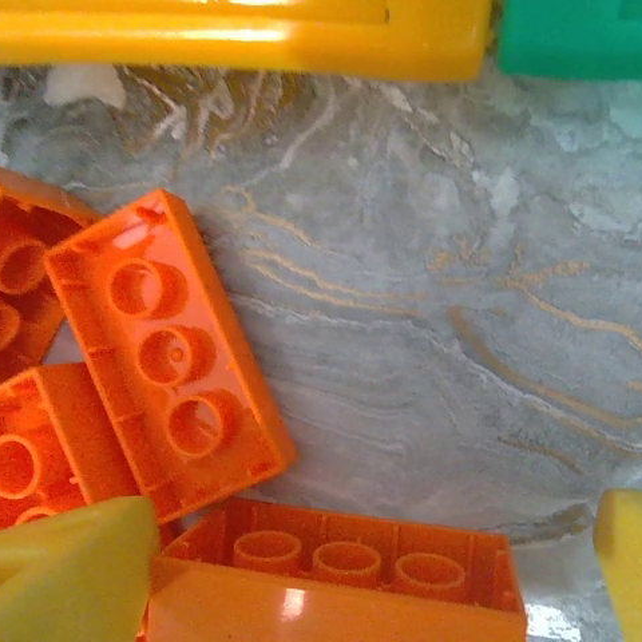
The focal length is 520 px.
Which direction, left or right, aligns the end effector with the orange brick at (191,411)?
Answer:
Left
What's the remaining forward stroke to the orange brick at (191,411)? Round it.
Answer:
1 inch
